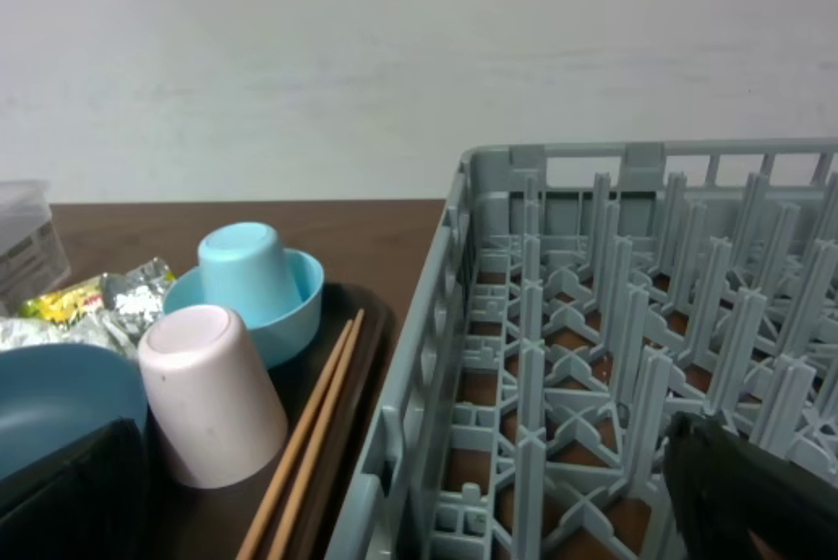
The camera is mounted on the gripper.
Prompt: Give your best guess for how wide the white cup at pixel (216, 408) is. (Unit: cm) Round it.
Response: I'd put it at 6 centimetres.

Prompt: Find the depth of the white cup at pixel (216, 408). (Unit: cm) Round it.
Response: About 27 centimetres.

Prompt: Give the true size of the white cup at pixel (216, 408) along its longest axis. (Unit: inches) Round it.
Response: It's 4 inches long.

